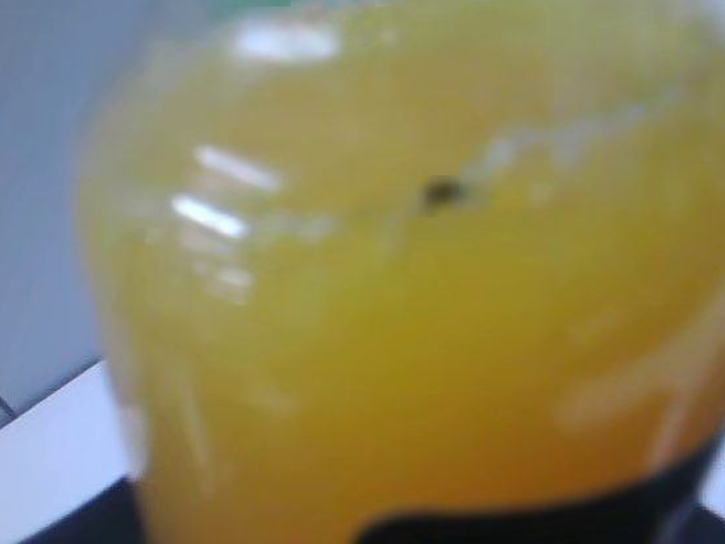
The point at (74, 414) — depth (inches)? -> 13.1 in.
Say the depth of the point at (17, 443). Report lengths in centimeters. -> 33.2 cm.
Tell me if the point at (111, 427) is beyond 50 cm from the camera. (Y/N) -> N.
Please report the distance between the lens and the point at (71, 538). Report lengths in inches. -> 2.9 in.
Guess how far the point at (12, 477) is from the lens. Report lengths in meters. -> 0.311 m.
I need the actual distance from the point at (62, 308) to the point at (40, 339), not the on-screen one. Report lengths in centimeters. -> 2.1 cm.
